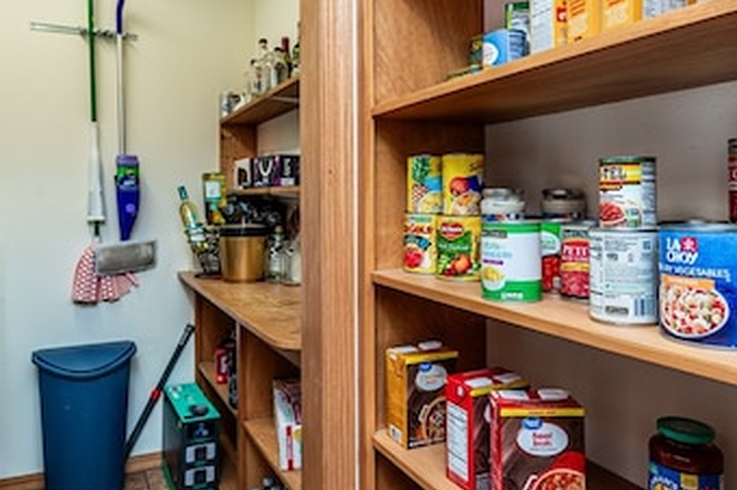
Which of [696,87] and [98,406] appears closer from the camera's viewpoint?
[696,87]

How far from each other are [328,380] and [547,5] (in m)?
0.78

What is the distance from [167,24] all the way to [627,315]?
2.57m

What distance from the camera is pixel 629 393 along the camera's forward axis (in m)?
0.94

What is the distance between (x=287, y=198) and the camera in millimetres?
2549

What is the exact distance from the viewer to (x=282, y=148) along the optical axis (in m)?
2.47

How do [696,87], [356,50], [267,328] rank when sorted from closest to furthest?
[696,87] < [356,50] < [267,328]

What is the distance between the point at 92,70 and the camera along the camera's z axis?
7.99 ft

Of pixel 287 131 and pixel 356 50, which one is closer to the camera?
pixel 356 50

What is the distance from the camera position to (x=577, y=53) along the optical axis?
2.05ft

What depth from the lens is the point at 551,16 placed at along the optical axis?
767 millimetres

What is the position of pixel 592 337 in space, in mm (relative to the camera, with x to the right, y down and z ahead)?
(253, 97, 654)

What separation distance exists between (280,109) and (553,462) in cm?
184

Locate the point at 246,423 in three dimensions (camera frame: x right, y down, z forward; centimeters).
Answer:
(-43, 61, 206)

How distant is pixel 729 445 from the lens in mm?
810

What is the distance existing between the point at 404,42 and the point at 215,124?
75.0 inches

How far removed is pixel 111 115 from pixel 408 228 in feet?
6.59

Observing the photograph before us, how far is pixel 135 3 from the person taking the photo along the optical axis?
8.19ft

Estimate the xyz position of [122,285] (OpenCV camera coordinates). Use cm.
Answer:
(-114, 16, 261)

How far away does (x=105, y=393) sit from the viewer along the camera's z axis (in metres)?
2.38

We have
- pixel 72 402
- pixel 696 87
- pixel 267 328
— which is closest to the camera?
pixel 696 87

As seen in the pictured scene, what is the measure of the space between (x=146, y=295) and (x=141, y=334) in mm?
181

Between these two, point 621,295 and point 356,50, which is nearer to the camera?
point 621,295
